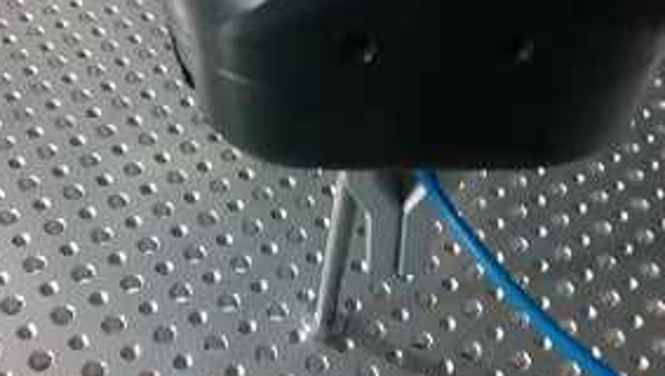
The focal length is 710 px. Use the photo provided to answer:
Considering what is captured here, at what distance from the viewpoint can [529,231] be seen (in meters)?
0.33

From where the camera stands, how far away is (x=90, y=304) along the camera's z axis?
28.3 centimetres

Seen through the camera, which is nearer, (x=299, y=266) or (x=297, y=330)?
(x=297, y=330)

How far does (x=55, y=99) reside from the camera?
356mm

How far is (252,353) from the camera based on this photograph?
10.83 inches

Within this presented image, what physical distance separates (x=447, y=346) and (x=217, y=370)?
9.2cm

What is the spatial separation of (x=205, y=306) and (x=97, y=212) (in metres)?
0.07

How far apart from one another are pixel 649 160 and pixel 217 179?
0.727ft

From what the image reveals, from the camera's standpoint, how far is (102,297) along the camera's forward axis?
28.7 centimetres

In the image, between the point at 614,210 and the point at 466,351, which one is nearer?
the point at 466,351

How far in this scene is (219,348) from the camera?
27.8 cm

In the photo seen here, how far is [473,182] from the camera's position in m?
0.35

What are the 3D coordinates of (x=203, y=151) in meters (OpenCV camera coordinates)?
(-0.062, -0.017, 0.343)

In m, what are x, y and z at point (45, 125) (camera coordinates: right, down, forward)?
(-0.136, -0.029, 0.343)

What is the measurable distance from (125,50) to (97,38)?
1.8cm

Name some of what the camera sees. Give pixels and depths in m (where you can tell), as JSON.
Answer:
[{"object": "perforated table", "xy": [15, 271], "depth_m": 0.289}, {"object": "upright post", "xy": [337, 259], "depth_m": 0.250}, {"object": "blue cable", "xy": [555, 332]}]

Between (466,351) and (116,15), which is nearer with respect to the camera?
(466,351)

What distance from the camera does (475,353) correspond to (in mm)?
287
